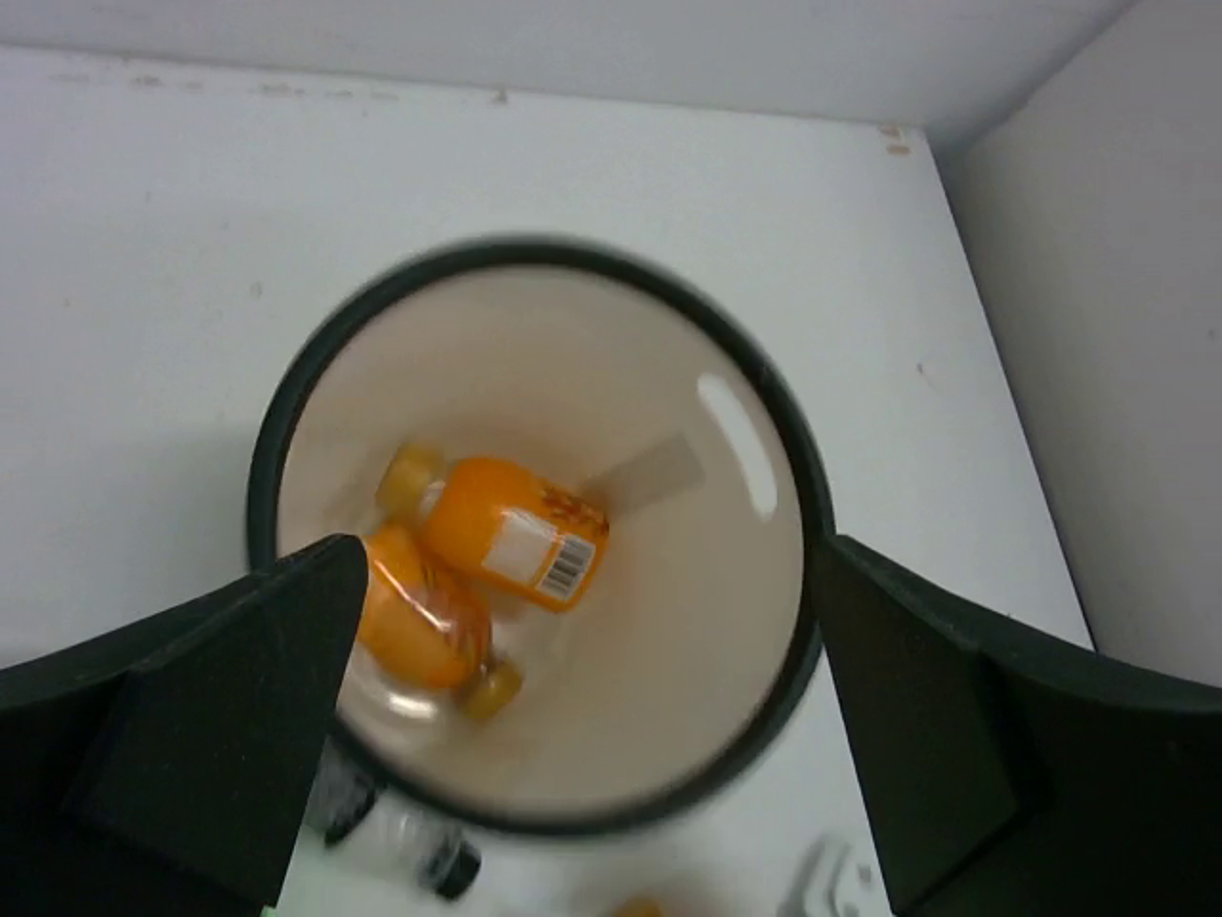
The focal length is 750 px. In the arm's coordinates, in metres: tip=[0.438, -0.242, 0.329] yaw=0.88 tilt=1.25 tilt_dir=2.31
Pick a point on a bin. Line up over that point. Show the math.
Bin: at (659, 660)
Going straight down, the gripper lands at: (392, 664)
Offset right in the picture ≈ 0.088 m
Offset up in the picture ≈ -0.008 m
Picture right, in the arm's axes = (cos(yaw), sin(yaw)) = (cos(0.88), sin(0.88)) = (0.637, 0.771)
Picture up, in the arm's axes = (-sin(yaw), cos(yaw)) = (-0.771, 0.637)
Move = offset right × picture right + offset up × picture up = 0.088 × (0.637, 0.771) + (-0.008) × (-0.771, 0.637) = (0.062, 0.063) m
New position = tip + move = (0.438, -0.242) + (0.062, 0.063) = (0.500, -0.179) m
Distance to move = √(0.062² + 0.063²) = 0.088 m
Lined up to begin with (within 0.02 m)? 0.088 ≥ 0.02, so no
